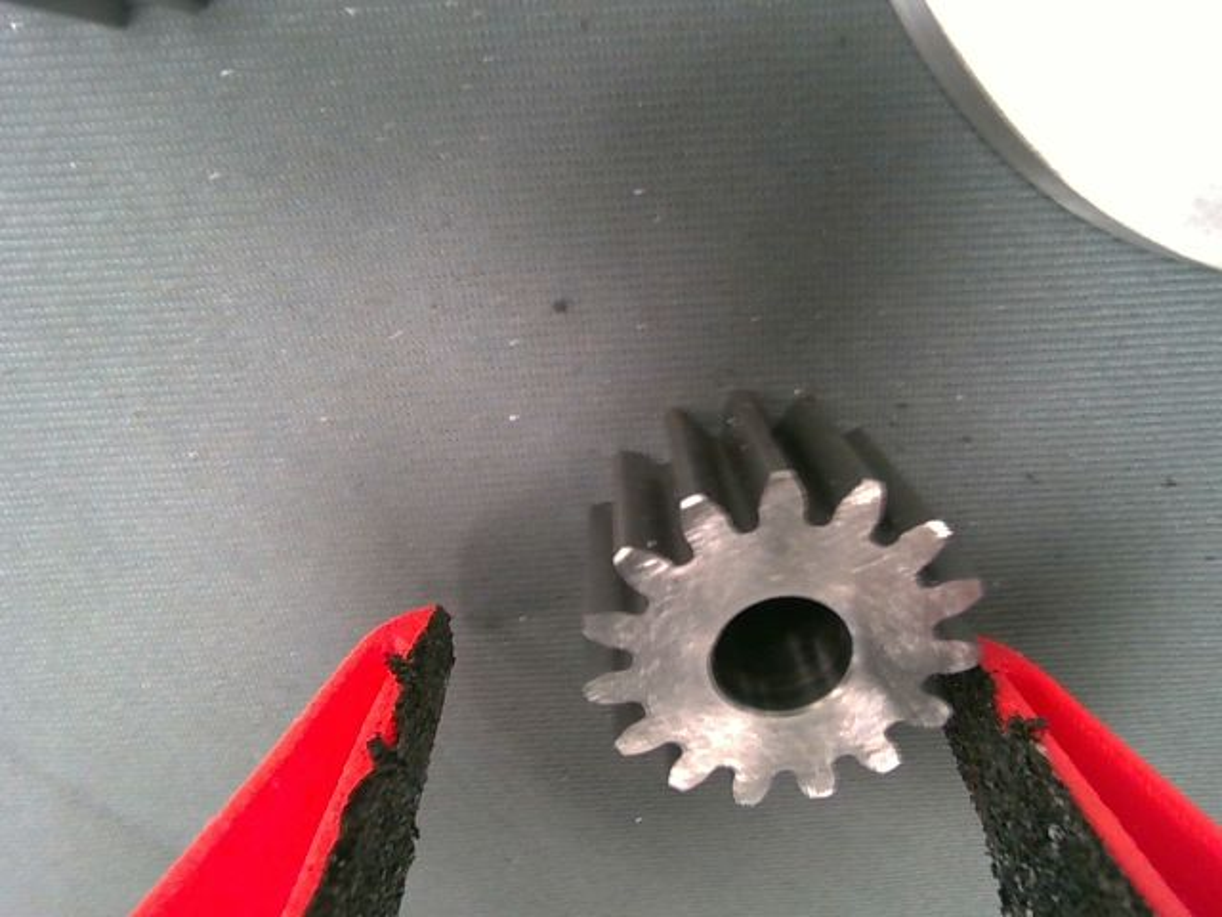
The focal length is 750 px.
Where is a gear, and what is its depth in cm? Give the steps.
Location: (774, 621)
Edge pixels: (768, 790), (801, 400)
Size in the image = sqrt((801 - 768)^2 + (790 - 400)^2) = 391 px
Physical size: about 4.5 cm
Distance from the camera = focal length * physical size / size in the image = 750 * 4.5 / 391 = 8.6 cm
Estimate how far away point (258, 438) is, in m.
0.09
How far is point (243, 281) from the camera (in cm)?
8.2
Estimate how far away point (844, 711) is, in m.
0.08
